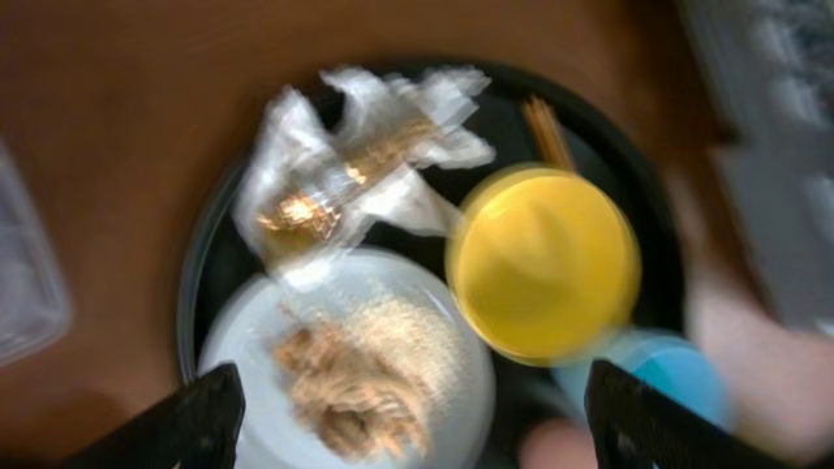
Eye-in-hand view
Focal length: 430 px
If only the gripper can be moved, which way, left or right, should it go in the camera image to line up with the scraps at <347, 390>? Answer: Left.
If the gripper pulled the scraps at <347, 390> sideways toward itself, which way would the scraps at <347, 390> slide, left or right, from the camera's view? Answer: Right.
